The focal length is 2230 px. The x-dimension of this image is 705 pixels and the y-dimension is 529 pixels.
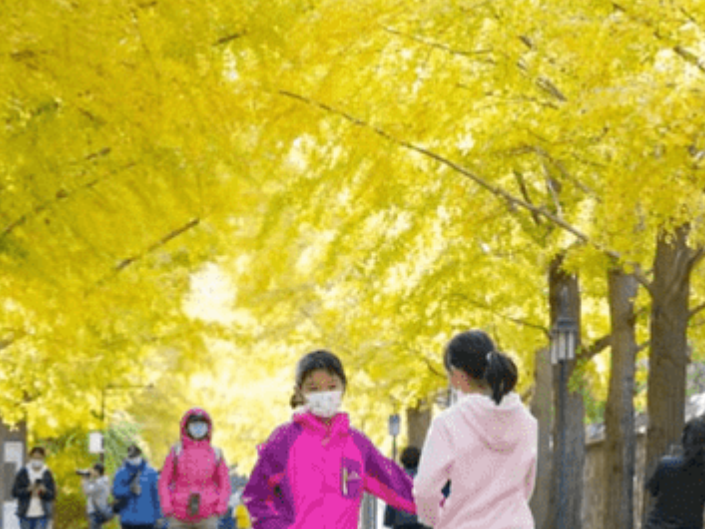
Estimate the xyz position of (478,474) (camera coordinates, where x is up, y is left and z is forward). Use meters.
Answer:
(-0.84, -0.50, 8.97)

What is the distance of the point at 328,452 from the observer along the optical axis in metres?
9.03

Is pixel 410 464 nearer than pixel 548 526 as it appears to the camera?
Yes

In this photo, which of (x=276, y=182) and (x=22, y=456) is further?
(x=22, y=456)

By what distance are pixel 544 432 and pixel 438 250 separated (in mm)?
5931

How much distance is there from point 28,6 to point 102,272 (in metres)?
8.47

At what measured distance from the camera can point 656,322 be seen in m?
24.0

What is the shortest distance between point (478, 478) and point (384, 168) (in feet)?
42.3

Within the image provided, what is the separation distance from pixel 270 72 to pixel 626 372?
901 centimetres

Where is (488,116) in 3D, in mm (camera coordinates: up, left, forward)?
(1373, -1263, 20680)

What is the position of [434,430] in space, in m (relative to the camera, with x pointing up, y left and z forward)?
(-0.66, -0.33, 8.99)

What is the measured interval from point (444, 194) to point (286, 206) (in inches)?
70.9

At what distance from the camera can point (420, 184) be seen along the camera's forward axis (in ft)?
80.1

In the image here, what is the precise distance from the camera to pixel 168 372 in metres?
60.9

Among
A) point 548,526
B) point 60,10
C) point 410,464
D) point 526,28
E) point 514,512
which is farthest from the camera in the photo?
point 548,526

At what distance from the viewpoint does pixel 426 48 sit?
2042cm

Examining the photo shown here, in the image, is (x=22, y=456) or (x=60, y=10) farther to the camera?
(x=22, y=456)

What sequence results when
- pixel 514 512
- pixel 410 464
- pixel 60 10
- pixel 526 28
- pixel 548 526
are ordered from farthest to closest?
pixel 548 526 > pixel 410 464 > pixel 526 28 > pixel 60 10 > pixel 514 512

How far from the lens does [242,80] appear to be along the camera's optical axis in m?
19.7

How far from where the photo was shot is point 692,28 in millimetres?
16678

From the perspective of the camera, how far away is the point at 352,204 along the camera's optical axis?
23214mm

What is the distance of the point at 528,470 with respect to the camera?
9.11 metres

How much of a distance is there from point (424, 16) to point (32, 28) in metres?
4.45
